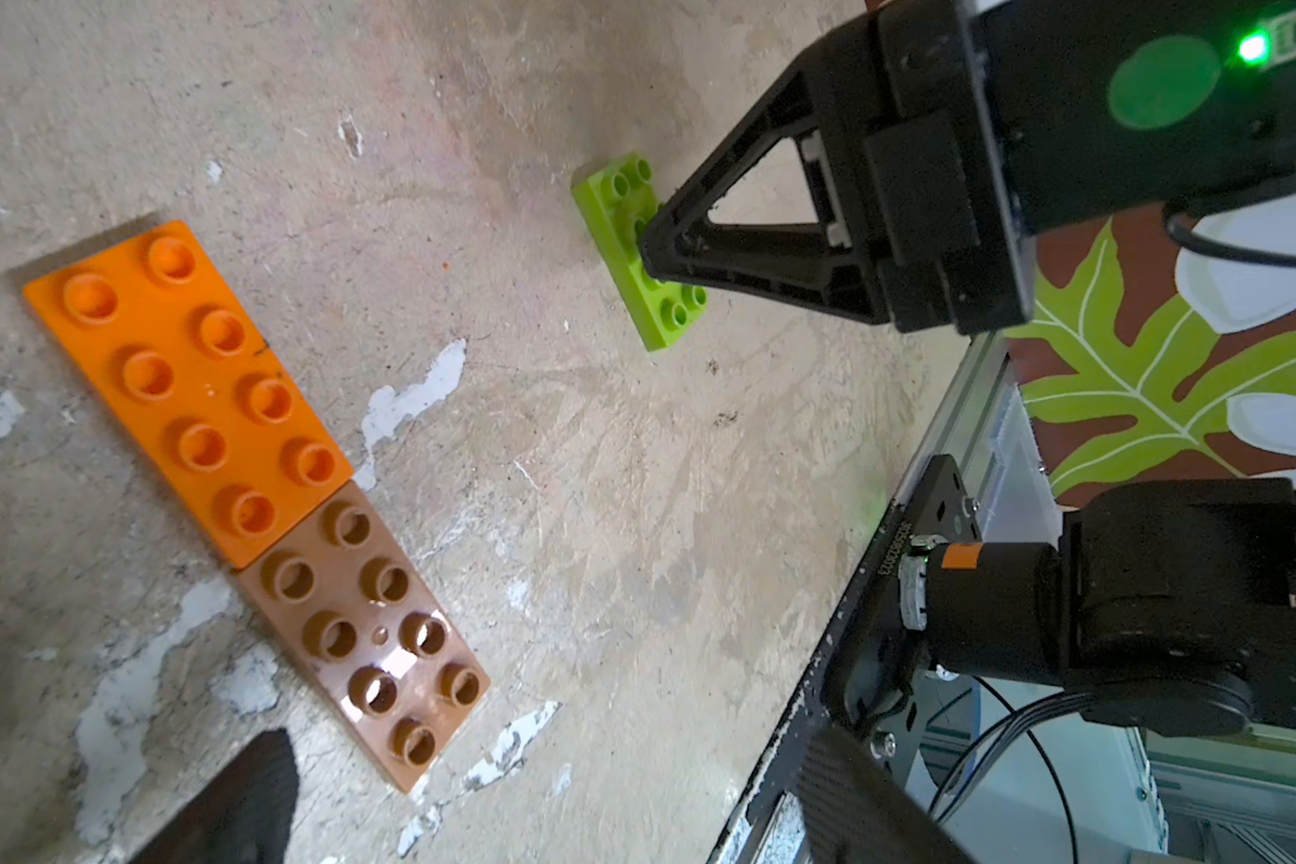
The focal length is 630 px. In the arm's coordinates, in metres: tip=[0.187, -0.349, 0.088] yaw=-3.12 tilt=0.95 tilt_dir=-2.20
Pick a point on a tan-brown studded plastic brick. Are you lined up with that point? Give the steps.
Tan-brown studded plastic brick: pixel (374, 644)
Where the gripper would land, going straight down: (376, 703)
Gap right in the image ≈ 0.000 m
Gap up in the image ≈ 0.012 m
Image right, in the arm's axes = (cos(yaw), sin(yaw)) = (cos(-3.12), sin(-3.12)) = (-1.000, -0.022)
Image up, in the arm's axes = (-sin(yaw), cos(yaw)) = (0.022, -1.000)
Move = gap right * image right + gap up * image up = 0.000 * (-1.000, -0.022) + 0.012 * (0.022, -1.000) = (0.000, -0.012) m
Target = tip + move = (0.187, -0.349) + (0.000, -0.012) = (0.187, -0.361) m
Length of the move = sqrt(0.000^2 + (-0.012)^2) = 0.012 m
Lined up (within 0.02 m)? 0.012 < 0.02, so yes
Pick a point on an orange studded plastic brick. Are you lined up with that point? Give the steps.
Orange studded plastic brick: pixel (193, 387)
Where the gripper would land, going straight down: (376, 703)
Gap right in the image ≈ -0.044 m
Gap up in the image ≈ 0.062 m
Image right, in the arm's axes = (cos(yaw), sin(yaw)) = (cos(-3.12), sin(-3.12)) = (-1.000, -0.022)
Image up, in the arm's axes = (-sin(yaw), cos(yaw)) = (0.022, -1.000)
Move = gap right * image right + gap up * image up = -0.044 * (-1.000, -0.022) + 0.062 * (0.022, -1.000) = (0.045, -0.061) m
Target = tip + move = (0.187, -0.349) + (0.045, -0.061) = (0.232, -0.410) m
Length of the move = sqrt(0.045^2 + (-0.061)^2) = 0.076 m
Lined up (within 0.02 m)? 0.076 >= 0.02, so no
